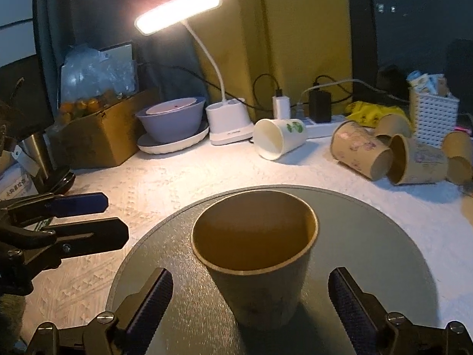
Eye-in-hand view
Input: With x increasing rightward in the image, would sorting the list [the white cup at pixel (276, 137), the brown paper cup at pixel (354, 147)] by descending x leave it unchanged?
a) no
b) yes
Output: a
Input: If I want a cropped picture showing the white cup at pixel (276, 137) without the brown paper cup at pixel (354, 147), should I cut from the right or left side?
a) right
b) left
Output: a
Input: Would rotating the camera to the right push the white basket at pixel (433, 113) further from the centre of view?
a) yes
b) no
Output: b
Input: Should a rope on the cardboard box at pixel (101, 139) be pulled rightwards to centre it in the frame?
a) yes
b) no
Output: a
